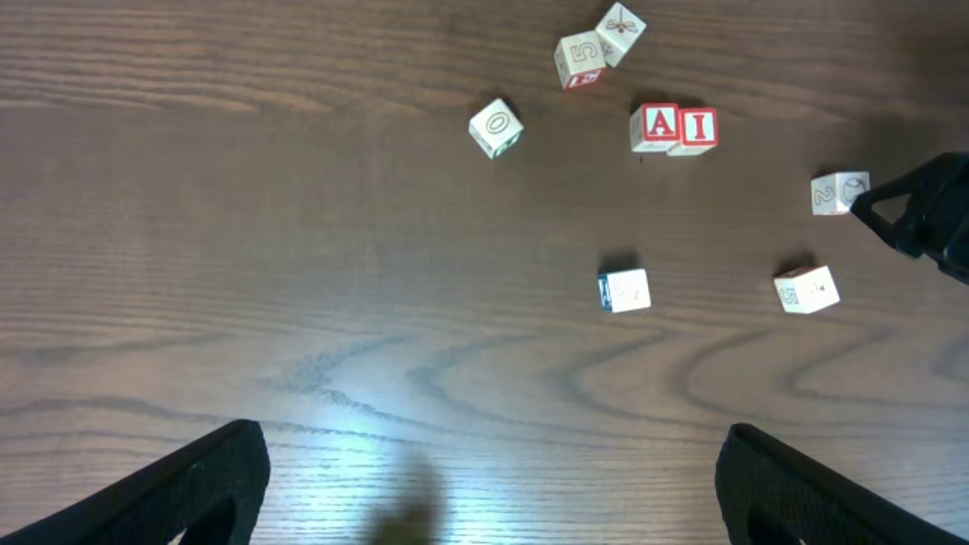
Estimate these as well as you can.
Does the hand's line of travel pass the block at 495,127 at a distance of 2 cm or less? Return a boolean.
True
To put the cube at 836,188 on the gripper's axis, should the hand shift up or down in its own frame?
down
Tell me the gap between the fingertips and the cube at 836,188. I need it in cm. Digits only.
42.8
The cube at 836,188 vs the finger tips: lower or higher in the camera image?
Higher
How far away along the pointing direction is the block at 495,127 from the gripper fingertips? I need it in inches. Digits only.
12.4
